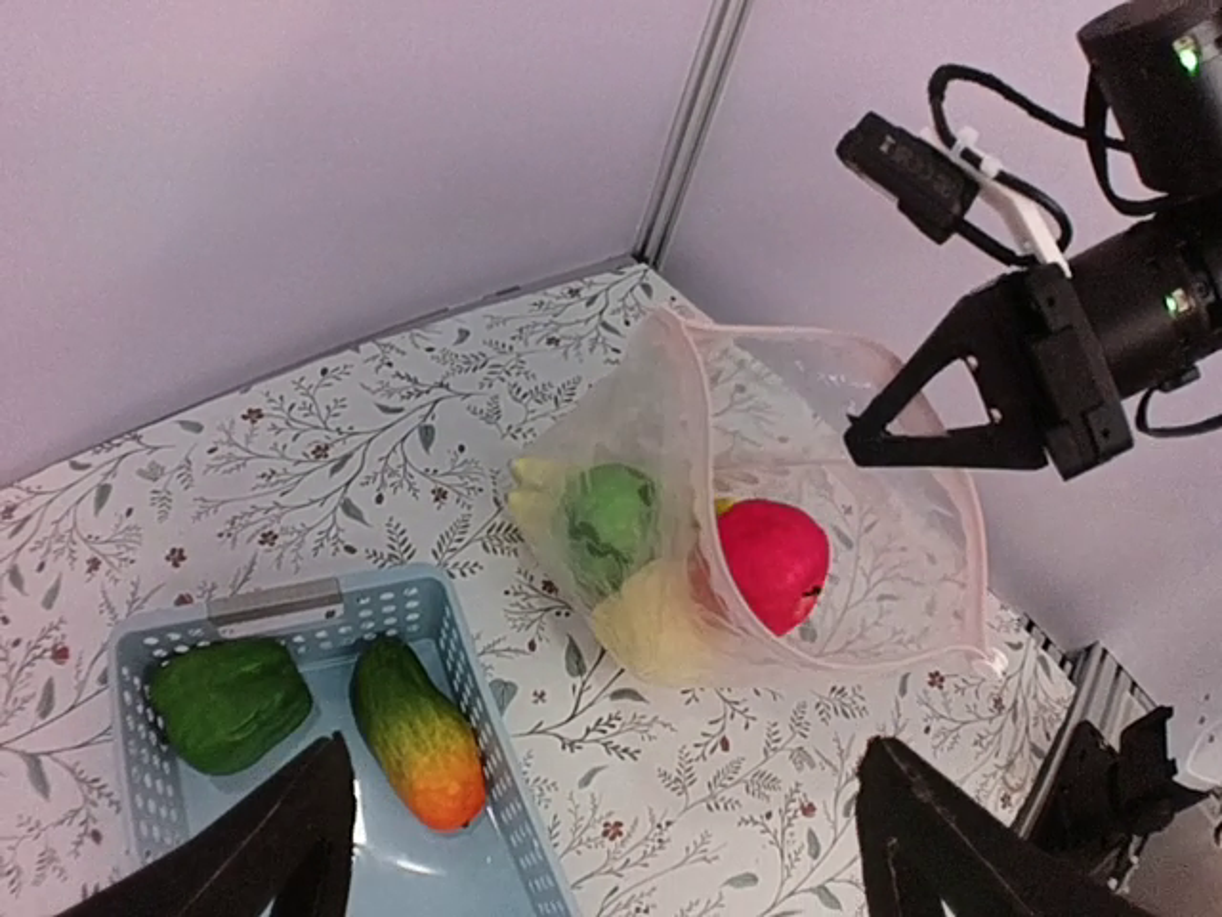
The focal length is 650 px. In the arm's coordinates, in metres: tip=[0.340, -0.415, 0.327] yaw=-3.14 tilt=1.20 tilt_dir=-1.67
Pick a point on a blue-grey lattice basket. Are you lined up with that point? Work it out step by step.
Blue-grey lattice basket: at (493, 868)
Where the gripper would land, going straight down: (471, 888)
Offset right in the picture ≈ 0.012 m
Offset up in the picture ≈ 0.014 m
Picture right, in the arm's axes = (cos(yaw), sin(yaw)) = (cos(-3.14), sin(-3.14)) = (-1.000, -0.002)
Picture up, in the arm's axes = (-sin(yaw), cos(yaw)) = (0.002, -1.000)
Move = offset right × picture right + offset up × picture up = 0.012 × (-1.000, -0.002) + 0.014 × (0.002, -1.000) = (-0.012, -0.014) m
New position = tip + move = (0.340, -0.415) + (-0.012, -0.014) = (0.328, -0.429) m
Distance to move = √((-0.012)² + (-0.014)²) = 0.018 m
Lined up (within 0.02 m)? 0.018 < 0.02, so yes
